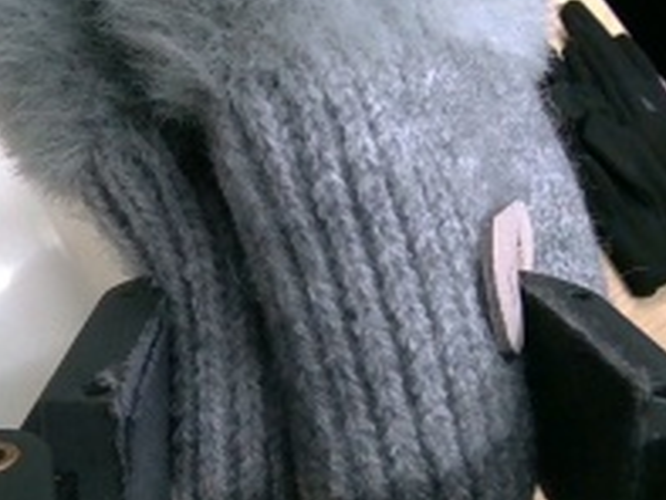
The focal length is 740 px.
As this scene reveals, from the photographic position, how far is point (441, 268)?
8.5 centimetres

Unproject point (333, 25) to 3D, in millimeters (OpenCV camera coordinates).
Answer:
(0, -26, 86)

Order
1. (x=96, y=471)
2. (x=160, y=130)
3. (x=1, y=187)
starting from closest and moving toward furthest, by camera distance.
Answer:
(x=96, y=471) → (x=160, y=130) → (x=1, y=187)

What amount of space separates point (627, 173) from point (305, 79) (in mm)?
443

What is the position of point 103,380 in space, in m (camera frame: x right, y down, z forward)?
(-0.023, 0.013, 0.072)

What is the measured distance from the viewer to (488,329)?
87 mm

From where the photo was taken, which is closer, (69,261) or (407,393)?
(407,393)

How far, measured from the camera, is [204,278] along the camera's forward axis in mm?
89

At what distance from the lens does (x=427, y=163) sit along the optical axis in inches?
3.42

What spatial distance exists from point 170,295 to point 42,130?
2.8 centimetres

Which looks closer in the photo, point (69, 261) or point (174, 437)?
point (174, 437)

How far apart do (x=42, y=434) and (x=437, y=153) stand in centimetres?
5.4

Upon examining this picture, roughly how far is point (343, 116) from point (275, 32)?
1.2 centimetres

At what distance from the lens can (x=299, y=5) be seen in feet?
0.279

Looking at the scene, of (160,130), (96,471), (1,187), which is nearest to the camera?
(96,471)

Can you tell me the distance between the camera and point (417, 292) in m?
0.083

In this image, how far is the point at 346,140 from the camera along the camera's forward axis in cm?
8.3

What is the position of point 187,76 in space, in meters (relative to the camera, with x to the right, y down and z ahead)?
(-0.017, -0.020, 0.086)

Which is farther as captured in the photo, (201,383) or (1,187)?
(1,187)

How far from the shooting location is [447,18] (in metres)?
0.095

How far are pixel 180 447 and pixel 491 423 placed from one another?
0.118ft

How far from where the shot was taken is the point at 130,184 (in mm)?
90

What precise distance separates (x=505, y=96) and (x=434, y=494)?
0.053 meters
